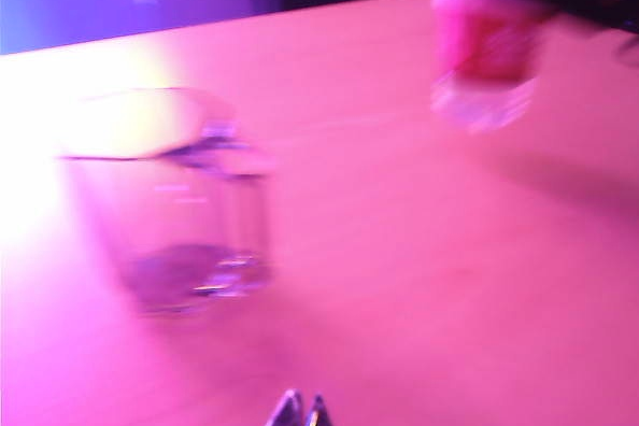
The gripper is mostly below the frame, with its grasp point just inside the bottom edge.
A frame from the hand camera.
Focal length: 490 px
the mug @ (178, 211) offset left or right of the fingertips = Left 2.9 inches
depth to the bottle @ (484, 44) = 13.8 inches
L/R of the bottle @ (484, 44) w.r.t. gripper = Right
remaining gripper advance to the mug @ (178, 211) = 5.3 inches
